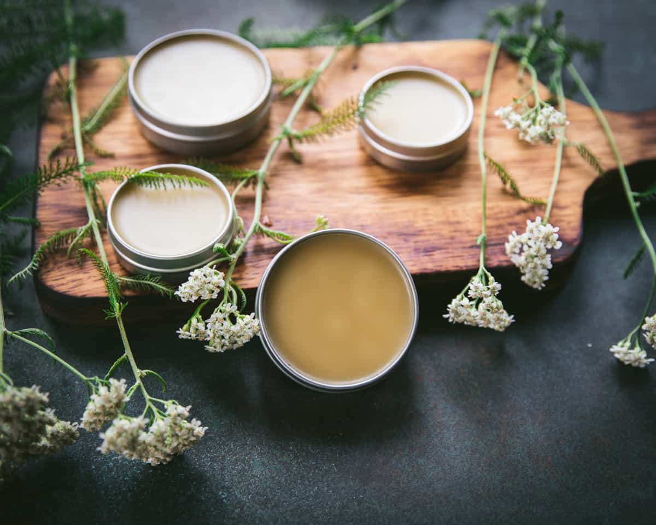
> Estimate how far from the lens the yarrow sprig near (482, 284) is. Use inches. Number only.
14.9
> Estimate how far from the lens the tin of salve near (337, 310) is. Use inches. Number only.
15.4
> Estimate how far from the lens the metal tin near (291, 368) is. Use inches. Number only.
14.9
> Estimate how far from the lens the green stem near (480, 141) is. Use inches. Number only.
17.2
